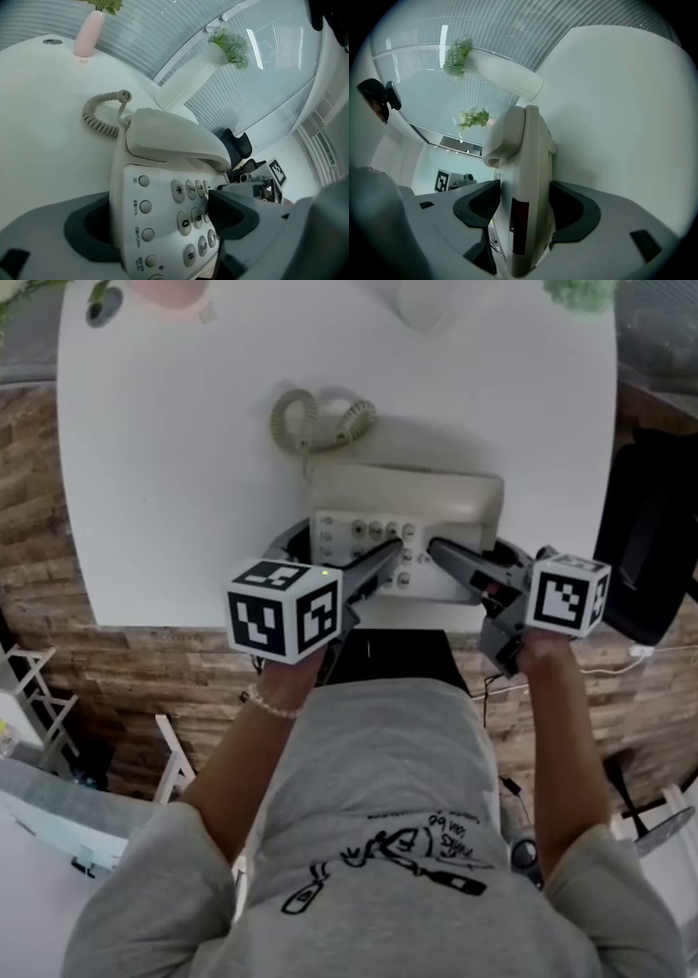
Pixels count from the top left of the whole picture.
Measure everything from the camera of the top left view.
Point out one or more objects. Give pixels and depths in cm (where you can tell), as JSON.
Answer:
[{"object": "pink vase", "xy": [88, 33]}, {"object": "keypad", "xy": [186, 205], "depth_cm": 9.5}]

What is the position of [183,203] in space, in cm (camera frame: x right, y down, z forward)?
(1.1, 7.0, 9.4)

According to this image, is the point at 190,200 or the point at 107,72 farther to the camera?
the point at 107,72

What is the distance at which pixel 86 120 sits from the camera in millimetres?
101

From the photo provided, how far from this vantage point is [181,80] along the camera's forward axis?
241mm

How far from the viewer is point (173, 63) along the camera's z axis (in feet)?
1.195

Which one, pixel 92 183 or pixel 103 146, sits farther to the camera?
pixel 103 146

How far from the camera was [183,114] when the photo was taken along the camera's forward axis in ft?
1.371

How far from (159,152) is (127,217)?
6.7cm

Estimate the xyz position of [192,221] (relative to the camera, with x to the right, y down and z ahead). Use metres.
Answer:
(0.023, 0.095, 0.089)

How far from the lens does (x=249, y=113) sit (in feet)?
2.600

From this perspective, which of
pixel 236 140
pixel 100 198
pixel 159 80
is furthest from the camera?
pixel 236 140

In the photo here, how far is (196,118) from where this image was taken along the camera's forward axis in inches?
28.14

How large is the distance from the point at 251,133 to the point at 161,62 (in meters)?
1.375

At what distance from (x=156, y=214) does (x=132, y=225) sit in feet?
0.080

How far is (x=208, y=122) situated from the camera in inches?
30.82

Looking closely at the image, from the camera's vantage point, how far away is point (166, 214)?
3.07 inches

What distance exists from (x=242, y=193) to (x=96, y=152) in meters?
0.209
